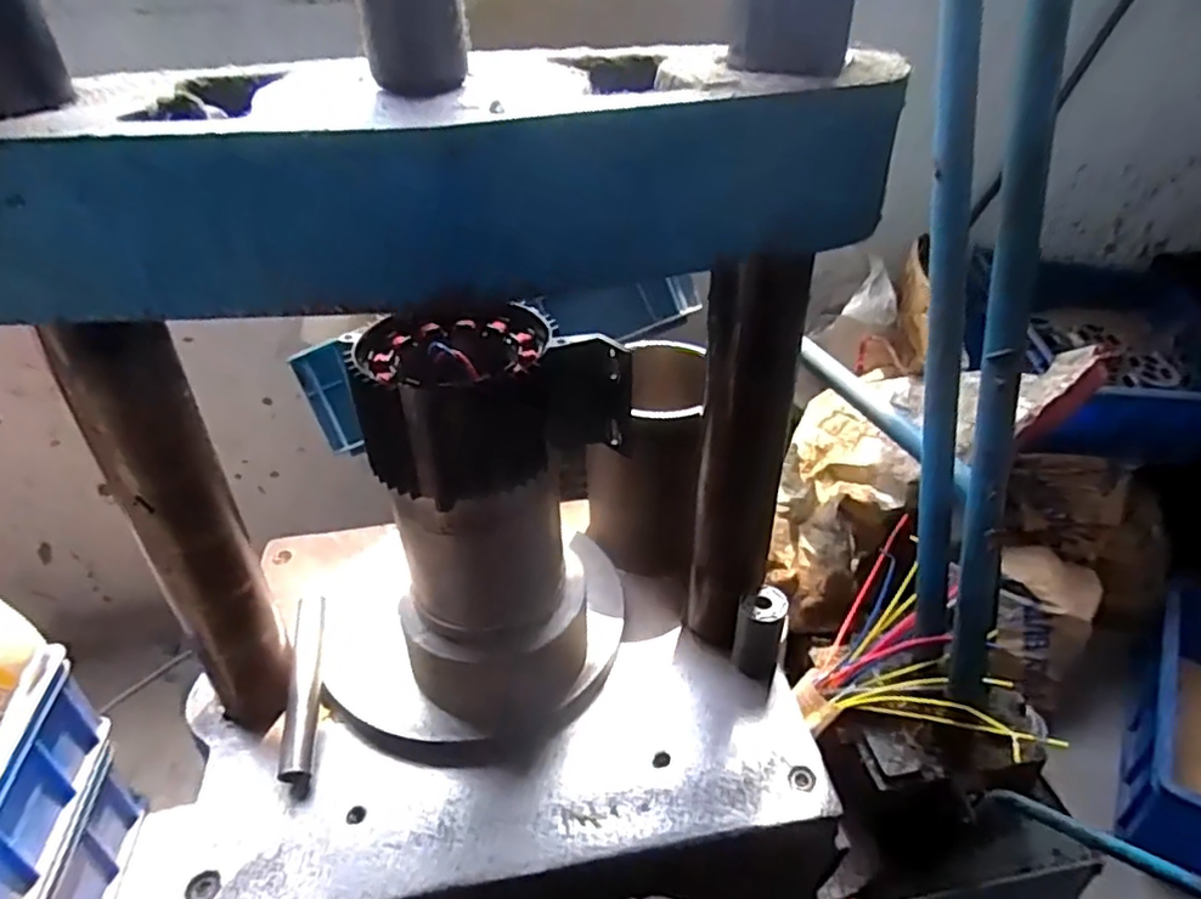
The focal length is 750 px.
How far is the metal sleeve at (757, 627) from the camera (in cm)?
62.3
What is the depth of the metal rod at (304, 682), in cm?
60.0
